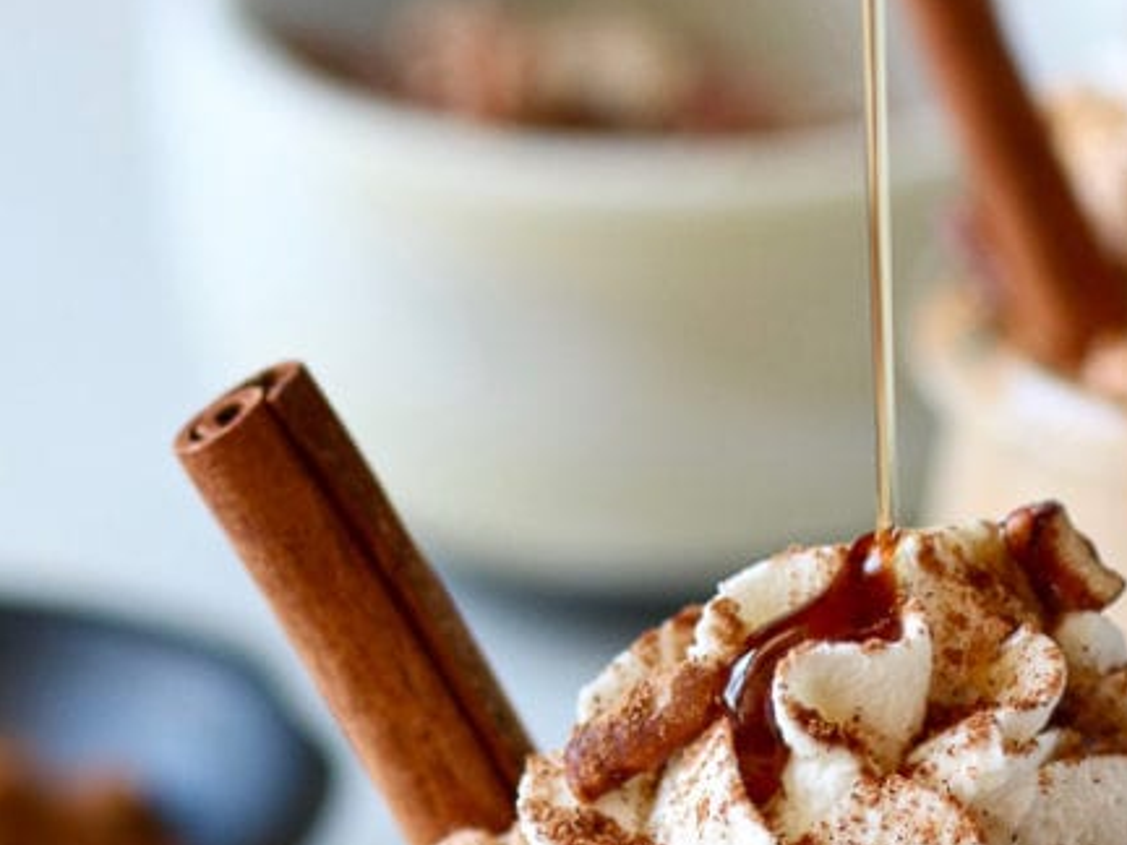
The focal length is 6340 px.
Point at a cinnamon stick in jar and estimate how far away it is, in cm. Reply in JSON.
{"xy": [358, 603], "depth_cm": 46.5}
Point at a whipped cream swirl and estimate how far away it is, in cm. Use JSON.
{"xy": [875, 765], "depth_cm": 44.6}
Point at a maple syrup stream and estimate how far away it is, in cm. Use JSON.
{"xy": [867, 556], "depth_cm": 45.5}
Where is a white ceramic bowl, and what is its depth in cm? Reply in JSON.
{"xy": [593, 251], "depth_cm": 73.5}
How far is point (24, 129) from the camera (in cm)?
94.8
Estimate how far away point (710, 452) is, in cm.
75.3
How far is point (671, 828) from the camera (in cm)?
44.6
